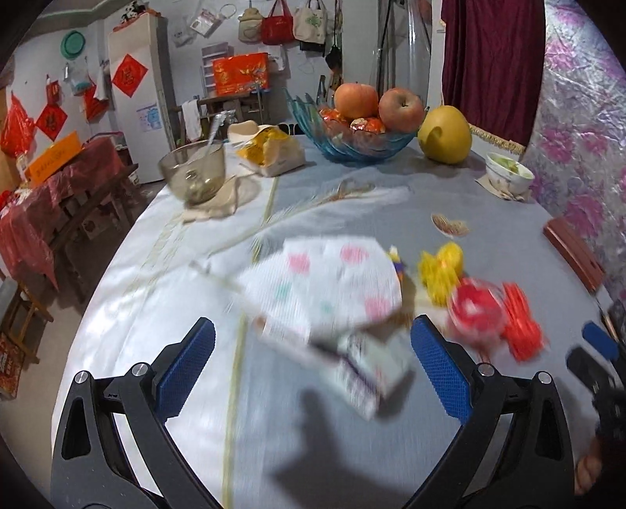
- Range to the point at 432,71?
- ~84.6 cm
- between the point at 371,319 and the point at 430,189 which is further from camera
- the point at 430,189
- Tell me: the point at 511,163 or the point at 368,73, which is nearer the camera?
- the point at 511,163
- distance camera the point at 123,358
- ~15.1 cm
- How much distance separates the camera from the point at 363,346?
- ~14.1 cm
